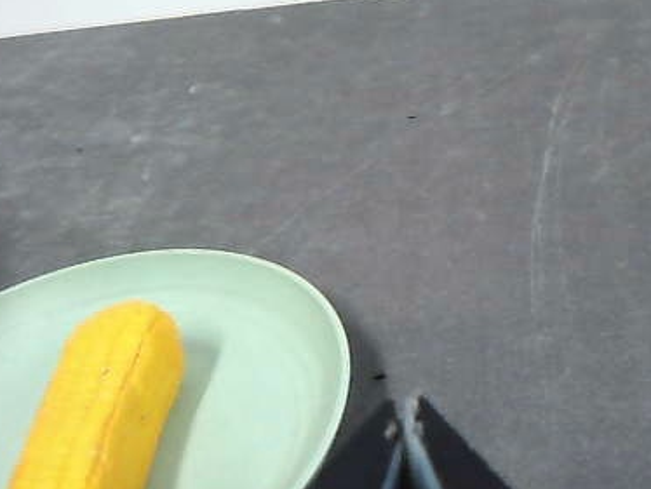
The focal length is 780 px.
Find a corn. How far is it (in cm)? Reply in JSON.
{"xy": [80, 477], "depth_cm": 23.8}
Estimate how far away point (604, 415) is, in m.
0.283
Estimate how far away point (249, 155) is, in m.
0.501
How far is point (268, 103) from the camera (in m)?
0.567
